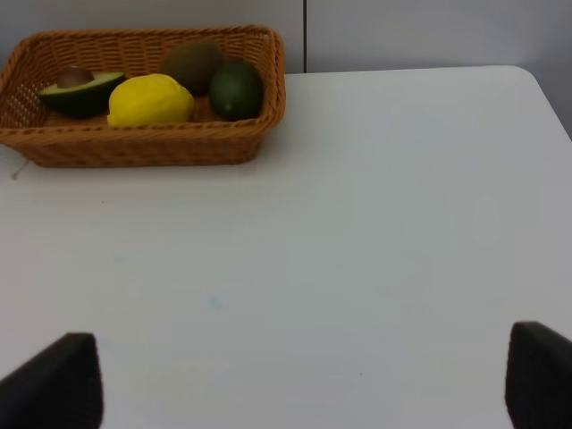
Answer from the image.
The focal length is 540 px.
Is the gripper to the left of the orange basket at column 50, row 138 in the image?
nope
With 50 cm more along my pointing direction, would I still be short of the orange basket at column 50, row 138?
nope
